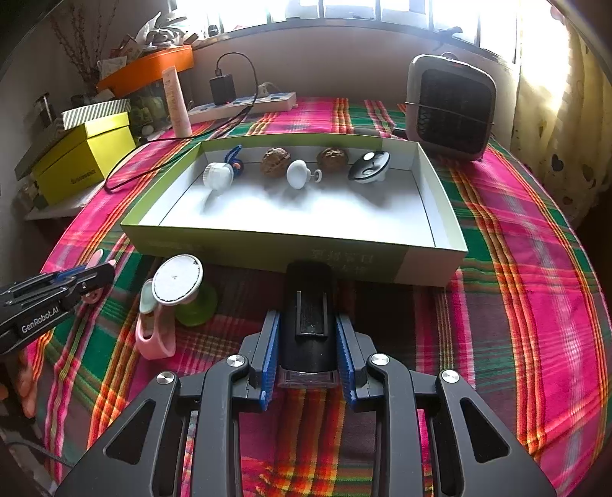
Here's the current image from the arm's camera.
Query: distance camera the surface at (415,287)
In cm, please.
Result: 13.7cm
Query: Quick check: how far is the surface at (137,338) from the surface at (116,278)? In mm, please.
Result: 95mm
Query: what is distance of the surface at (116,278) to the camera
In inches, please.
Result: 6.3in
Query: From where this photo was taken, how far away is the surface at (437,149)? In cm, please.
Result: 24.3cm
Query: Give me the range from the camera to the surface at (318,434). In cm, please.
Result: 8.9cm
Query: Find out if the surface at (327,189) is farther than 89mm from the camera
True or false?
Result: true
